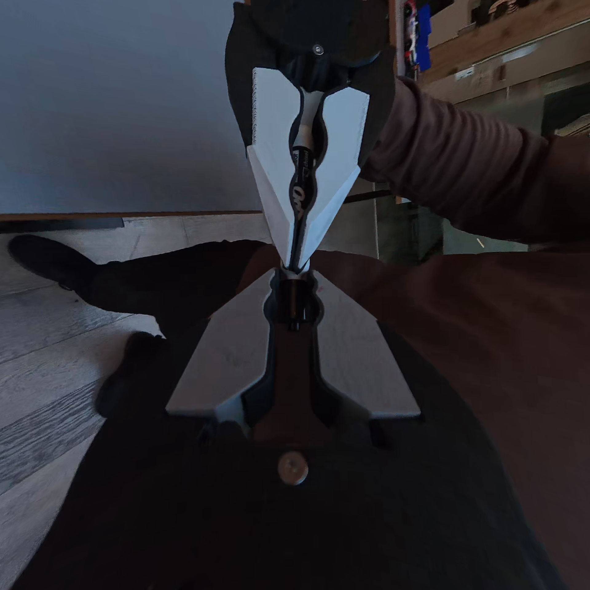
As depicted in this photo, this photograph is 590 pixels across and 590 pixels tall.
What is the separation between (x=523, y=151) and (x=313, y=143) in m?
0.257

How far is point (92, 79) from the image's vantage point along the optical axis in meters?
0.200

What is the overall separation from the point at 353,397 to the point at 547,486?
0.129 metres

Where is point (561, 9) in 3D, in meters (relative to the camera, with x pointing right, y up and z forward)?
(1.757, 1.882, 1.631)

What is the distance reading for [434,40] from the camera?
9.656 ft

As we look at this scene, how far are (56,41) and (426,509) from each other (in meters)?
0.329

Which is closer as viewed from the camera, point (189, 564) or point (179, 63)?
point (189, 564)

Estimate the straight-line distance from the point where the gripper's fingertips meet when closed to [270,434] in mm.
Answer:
121

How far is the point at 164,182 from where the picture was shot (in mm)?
251

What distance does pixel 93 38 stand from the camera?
0.200 m

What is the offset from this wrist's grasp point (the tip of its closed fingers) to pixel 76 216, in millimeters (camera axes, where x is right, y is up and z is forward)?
(-177, 49, 48)

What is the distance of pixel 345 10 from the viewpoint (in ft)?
0.403

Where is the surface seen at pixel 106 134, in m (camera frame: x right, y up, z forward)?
(-0.159, 0.135, 0.208)

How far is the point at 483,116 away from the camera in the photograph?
0.821 feet

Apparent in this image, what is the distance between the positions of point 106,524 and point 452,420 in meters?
0.075

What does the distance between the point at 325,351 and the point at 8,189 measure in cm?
23.4

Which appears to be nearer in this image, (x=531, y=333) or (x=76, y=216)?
(x=531, y=333)

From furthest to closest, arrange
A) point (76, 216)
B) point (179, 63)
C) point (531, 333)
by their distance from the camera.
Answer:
1. point (179, 63)
2. point (76, 216)
3. point (531, 333)

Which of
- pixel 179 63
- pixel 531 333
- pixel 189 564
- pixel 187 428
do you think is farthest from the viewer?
pixel 179 63

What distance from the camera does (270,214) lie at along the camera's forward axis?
0.420 ft

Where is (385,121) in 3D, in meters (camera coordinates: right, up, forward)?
(0.047, 0.090, 0.129)

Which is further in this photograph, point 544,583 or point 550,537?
point 550,537

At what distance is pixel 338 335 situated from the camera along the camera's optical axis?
8.7 centimetres

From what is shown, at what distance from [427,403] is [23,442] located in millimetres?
1061

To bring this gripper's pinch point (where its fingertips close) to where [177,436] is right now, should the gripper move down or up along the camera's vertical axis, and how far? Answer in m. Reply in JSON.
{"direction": "down", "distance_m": 0.049}

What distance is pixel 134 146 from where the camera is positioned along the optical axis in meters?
0.227

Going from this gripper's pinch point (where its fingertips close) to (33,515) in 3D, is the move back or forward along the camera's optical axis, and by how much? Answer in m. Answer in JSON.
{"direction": "forward", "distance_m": 0.549}
